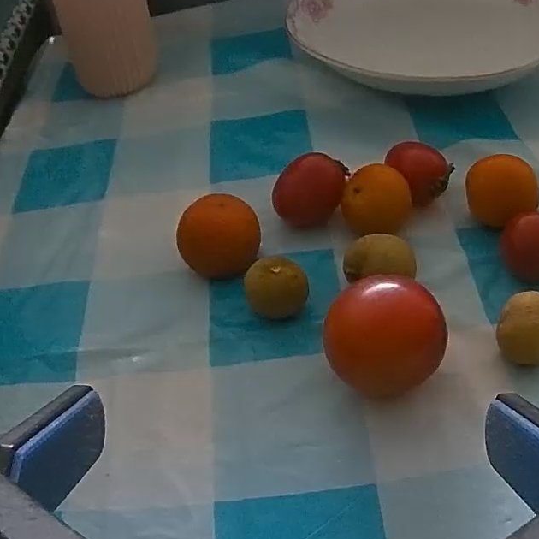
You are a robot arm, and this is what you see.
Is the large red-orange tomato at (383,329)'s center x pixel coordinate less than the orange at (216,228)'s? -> no
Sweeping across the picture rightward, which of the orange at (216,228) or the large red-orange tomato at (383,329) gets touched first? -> the orange
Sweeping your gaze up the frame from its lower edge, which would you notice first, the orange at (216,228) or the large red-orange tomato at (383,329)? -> the large red-orange tomato
